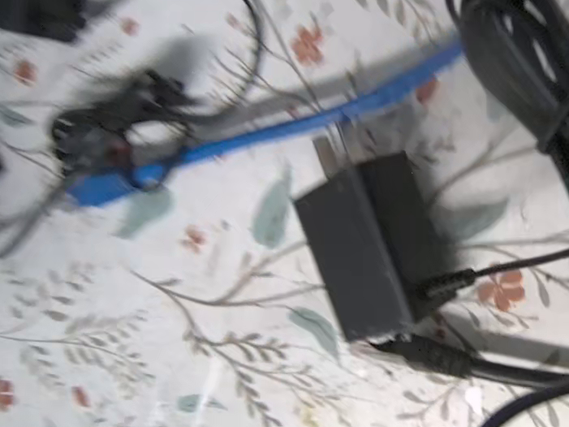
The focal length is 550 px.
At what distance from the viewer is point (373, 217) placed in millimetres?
169

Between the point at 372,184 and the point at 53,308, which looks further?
the point at 53,308

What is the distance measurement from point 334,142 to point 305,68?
0.090 feet

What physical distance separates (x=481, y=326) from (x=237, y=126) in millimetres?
116

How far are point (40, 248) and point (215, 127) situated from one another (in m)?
0.106

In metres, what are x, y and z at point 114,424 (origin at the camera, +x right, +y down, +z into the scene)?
(-0.067, 0.085, 0.274)

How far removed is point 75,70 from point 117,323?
0.101 meters

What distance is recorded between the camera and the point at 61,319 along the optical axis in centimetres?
28.4

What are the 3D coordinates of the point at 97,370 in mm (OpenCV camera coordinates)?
(-74, 64, 275)

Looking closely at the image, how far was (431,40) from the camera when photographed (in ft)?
0.586

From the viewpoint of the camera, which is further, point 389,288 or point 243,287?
point 243,287

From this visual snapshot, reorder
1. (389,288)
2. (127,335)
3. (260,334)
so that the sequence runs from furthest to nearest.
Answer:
(127,335)
(260,334)
(389,288)

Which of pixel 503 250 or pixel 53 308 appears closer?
pixel 503 250

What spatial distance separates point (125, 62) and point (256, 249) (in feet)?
0.296

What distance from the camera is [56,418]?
0.292 m

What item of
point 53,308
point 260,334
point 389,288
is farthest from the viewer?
point 53,308

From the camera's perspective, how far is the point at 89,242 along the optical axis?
26.9 centimetres

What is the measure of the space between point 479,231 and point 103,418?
0.187 m

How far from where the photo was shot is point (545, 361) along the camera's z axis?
6.60 inches

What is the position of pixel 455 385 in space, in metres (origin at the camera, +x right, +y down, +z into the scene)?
(0.060, 0.057, 0.186)

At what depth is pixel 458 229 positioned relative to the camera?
0.590 ft

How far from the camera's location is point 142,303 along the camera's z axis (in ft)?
0.847

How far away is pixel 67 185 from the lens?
260 mm
